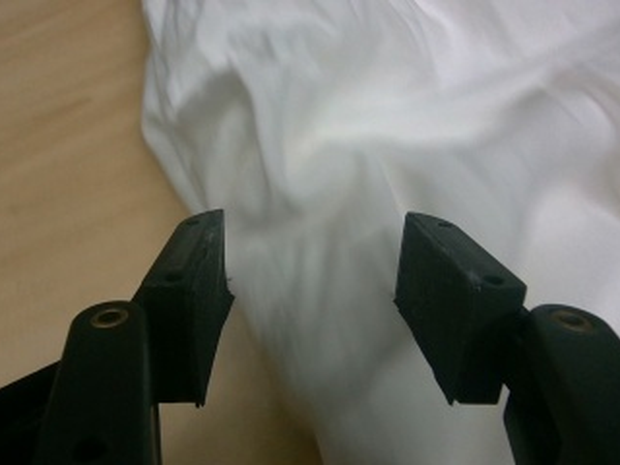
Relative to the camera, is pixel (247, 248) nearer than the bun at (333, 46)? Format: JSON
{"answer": null}
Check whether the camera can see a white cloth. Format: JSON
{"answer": true}
